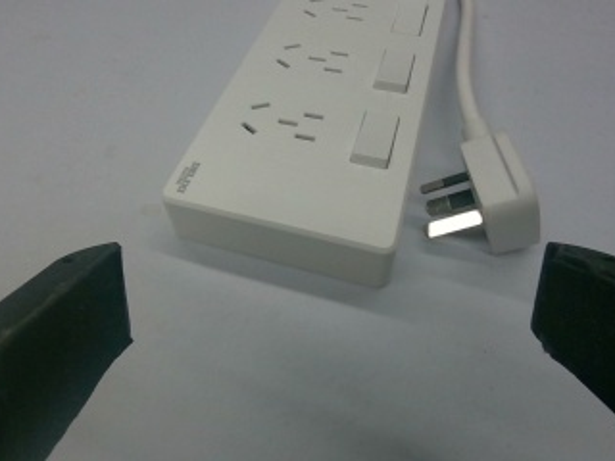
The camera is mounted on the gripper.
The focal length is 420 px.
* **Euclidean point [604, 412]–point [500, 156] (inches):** 3.3
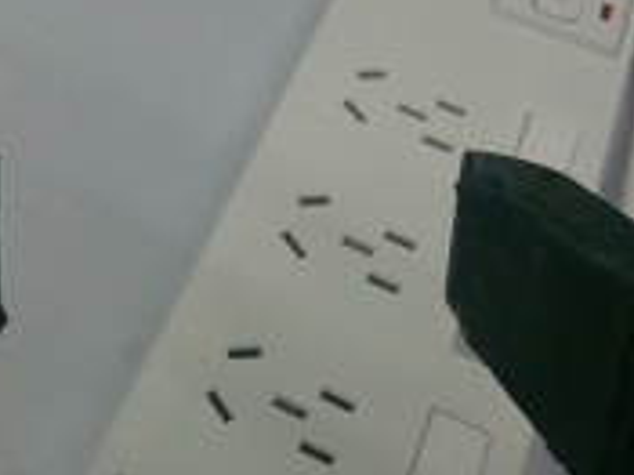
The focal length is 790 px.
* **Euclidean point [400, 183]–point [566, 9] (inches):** 3.1
